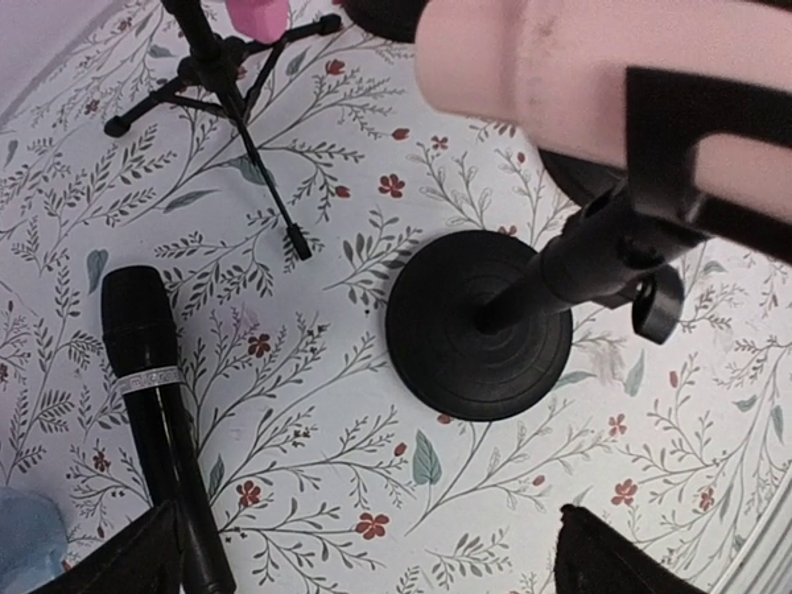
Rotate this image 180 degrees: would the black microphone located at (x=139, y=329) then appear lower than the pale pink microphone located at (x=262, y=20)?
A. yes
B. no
B.

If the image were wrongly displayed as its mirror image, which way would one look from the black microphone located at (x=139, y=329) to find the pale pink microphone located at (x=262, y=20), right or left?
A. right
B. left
B.

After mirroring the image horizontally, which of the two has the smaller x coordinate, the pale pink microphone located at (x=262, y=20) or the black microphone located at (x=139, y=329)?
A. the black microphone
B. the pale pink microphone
B.

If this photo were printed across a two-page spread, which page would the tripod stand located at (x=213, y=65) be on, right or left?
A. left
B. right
A.

